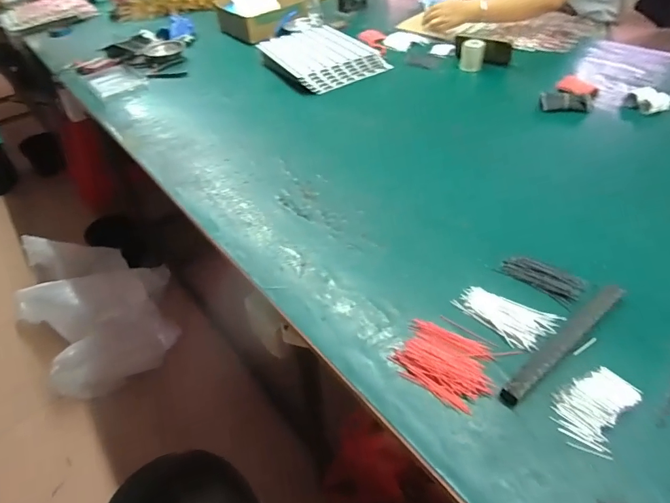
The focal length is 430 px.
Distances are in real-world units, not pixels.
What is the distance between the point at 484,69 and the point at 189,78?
0.842m

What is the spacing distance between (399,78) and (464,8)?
28.4 cm

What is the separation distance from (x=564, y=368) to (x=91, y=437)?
131.8 centimetres

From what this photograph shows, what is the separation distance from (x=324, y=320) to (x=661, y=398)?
0.392 meters

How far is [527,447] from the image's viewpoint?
1.548 ft

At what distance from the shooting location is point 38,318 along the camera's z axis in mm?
1405

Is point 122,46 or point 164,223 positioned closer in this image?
point 122,46

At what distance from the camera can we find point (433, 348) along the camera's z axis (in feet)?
1.797

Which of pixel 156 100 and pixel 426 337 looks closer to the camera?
pixel 426 337

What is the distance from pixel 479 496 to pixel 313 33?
4.162ft

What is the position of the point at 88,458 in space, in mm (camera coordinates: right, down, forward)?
(-741, 618, 1211)

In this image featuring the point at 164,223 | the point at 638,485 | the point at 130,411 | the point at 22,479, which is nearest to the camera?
the point at 638,485

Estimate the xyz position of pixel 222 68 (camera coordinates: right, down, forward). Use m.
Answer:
(-0.348, -0.564, 1.285)

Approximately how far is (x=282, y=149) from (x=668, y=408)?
29.93 inches

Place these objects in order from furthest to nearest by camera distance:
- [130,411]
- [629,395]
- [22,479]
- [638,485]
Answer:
[130,411] → [22,479] → [629,395] → [638,485]

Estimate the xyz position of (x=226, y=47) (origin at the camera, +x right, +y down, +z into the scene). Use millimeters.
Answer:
(-365, -682, 1395)

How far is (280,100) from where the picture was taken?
1.139 m

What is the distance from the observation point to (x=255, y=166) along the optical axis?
0.896 meters

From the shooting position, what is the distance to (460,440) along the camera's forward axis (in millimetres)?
471

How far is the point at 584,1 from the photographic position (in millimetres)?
1384

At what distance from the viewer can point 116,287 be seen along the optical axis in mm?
1394

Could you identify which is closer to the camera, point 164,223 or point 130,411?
point 130,411

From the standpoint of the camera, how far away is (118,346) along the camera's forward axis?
133.7 centimetres
